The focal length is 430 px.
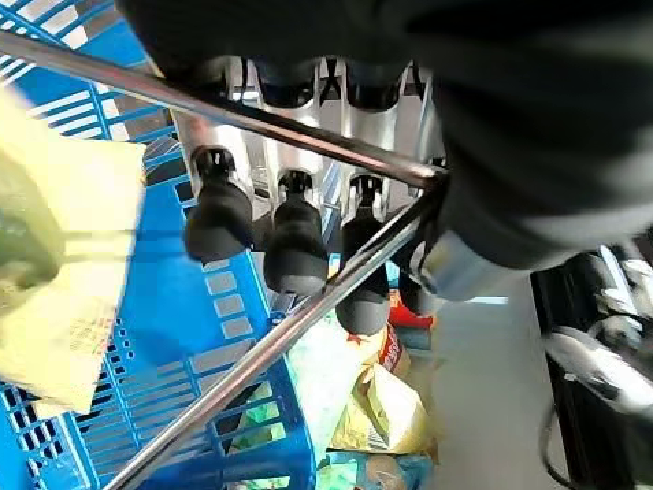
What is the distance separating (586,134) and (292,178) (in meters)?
0.08

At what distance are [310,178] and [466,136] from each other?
0.216 feet

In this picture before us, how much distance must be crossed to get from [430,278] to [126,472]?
0.09 meters

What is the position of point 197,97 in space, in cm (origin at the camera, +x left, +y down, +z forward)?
(2.7, -3.1, 9.3)

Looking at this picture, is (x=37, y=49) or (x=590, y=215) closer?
(x=590, y=215)

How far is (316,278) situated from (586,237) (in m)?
0.06

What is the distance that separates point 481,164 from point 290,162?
0.06m

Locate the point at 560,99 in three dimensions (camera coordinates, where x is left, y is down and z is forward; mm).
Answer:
(-26, -16, 53)

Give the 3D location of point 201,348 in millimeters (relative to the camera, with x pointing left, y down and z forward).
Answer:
(119, 98, 391)

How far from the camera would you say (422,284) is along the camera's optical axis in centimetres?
10.1

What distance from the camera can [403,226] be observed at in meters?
0.09

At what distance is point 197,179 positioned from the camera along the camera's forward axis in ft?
0.40

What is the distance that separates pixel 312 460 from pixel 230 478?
0.08 metres

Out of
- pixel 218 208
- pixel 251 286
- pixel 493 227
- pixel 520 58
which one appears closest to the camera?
pixel 520 58

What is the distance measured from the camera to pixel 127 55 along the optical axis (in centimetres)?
29.0

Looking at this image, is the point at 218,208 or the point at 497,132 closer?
the point at 497,132

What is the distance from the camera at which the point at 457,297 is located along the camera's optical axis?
10.0 cm

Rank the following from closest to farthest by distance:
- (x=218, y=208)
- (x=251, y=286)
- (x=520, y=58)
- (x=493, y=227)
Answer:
(x=520, y=58) < (x=493, y=227) < (x=218, y=208) < (x=251, y=286)

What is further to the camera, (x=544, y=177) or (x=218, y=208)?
(x=218, y=208)

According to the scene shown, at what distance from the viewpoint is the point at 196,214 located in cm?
11.1

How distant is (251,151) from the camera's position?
0.13 meters

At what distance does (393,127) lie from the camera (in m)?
0.12

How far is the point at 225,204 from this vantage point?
112mm
